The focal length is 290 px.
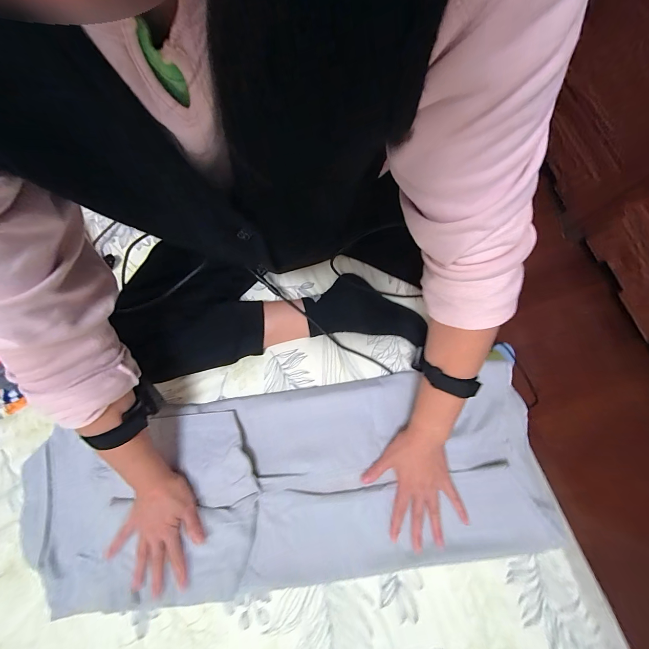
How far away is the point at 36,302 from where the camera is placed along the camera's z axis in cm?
24.3

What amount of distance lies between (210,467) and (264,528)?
12.5cm

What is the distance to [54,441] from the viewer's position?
0.469 metres

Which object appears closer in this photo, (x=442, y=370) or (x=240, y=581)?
(x=442, y=370)

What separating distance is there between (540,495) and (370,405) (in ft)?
0.982

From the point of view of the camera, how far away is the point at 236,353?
0.520 meters

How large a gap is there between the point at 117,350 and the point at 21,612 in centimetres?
46.8

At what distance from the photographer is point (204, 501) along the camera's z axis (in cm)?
44.7

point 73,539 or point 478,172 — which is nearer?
point 478,172

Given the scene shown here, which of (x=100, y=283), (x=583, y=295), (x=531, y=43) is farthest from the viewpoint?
(x=583, y=295)

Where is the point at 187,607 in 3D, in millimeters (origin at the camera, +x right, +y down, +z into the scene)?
(-204, 421, 430)

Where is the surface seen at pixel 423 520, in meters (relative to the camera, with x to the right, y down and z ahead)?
(0.148, 0.295, 0.435)

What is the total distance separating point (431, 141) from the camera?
0.571ft

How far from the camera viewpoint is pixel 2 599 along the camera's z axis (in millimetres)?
440

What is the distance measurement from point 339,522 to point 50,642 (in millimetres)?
453

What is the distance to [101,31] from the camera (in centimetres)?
14.3

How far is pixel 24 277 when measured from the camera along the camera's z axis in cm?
22.9

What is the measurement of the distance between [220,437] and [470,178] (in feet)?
1.510

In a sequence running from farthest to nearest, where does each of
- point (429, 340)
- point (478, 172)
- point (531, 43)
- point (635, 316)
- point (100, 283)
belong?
point (635, 316), point (429, 340), point (100, 283), point (478, 172), point (531, 43)

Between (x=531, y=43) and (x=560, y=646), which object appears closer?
(x=531, y=43)

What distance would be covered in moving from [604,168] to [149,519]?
1645 millimetres

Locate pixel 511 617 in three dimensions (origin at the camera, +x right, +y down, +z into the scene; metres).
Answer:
(0.276, 0.433, 0.428)

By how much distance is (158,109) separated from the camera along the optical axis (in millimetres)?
177
